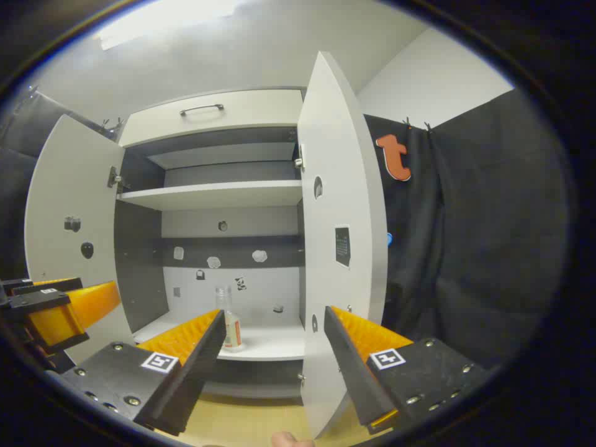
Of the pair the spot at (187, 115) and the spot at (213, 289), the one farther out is the spot at (213, 289).
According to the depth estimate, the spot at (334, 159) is 22.3 cm from the camera.
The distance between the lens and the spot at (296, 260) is 72.9 cm.
